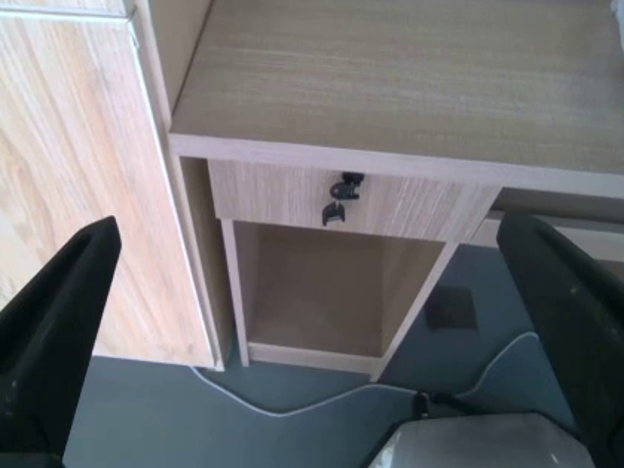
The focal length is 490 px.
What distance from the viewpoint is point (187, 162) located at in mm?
496

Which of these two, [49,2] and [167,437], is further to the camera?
[167,437]

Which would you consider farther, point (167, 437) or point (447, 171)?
point (167, 437)

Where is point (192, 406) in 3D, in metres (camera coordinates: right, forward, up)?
(-0.257, 1.020, -0.369)

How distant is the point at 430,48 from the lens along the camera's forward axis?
0.547 meters

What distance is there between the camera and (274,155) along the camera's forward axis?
452 millimetres

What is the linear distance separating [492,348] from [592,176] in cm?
77.9

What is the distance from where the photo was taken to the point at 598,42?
1.895ft

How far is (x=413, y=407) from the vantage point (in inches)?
41.94

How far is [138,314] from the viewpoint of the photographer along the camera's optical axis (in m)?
0.779

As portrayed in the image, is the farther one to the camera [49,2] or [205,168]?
[205,168]

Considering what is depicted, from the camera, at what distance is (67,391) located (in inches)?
3.67

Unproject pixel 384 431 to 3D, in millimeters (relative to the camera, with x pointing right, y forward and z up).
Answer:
(148, 1037, -415)

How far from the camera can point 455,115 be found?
488 mm

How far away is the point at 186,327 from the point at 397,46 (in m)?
0.541

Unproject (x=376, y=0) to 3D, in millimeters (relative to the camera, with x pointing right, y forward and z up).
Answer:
(74, 597, 274)

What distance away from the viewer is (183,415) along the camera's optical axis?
1.005 meters

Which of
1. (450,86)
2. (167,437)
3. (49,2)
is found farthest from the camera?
(167,437)

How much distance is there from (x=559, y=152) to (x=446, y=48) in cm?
16.8

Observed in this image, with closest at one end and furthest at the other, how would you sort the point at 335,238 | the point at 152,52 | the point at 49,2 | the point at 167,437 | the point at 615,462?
the point at 615,462 < the point at 49,2 < the point at 152,52 < the point at 167,437 < the point at 335,238

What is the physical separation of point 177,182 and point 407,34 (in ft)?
0.981

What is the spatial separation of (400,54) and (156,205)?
307 millimetres

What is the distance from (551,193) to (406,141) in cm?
19.1
